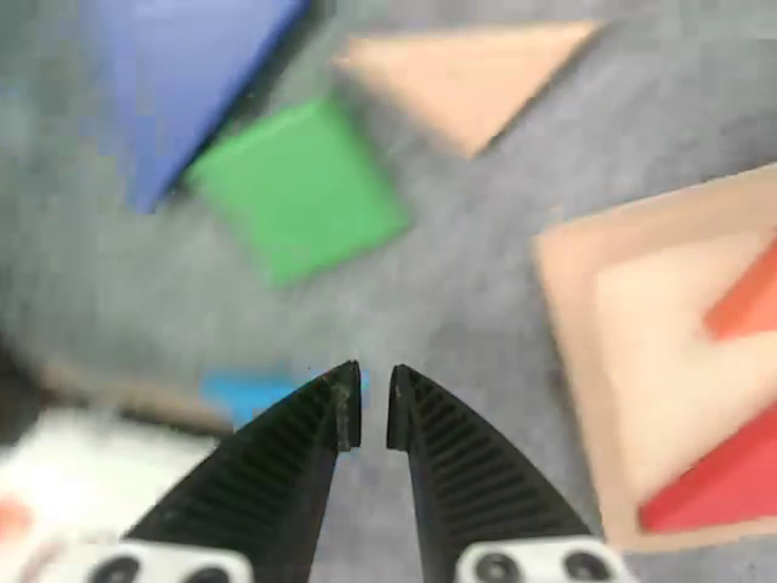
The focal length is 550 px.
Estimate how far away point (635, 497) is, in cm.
17.1
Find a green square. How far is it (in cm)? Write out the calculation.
Location: (298, 182)
Endpoints: (257, 123), (339, 262)
Size in the image = sqrt((339 - 257)**2 + (262 - 123)**2) = 161 px
Physical size ~ 3.6 cm
Depth = focal length * physical size / size in the image = 550 * 3.6 / 161 = 12.3 cm
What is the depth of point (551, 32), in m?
0.110
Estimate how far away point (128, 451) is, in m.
0.173
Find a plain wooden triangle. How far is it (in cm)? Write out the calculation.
Location: (465, 81)
Endpoints: (466, 31), (476, 153)
Size in the image = sqrt((476 - 466)**2 + (153 - 31)**2) = 122 px
Physical size ~ 2.5 cm
Depth = focal length * physical size / size in the image = 550 * 2.5 / 122 = 11.3 cm
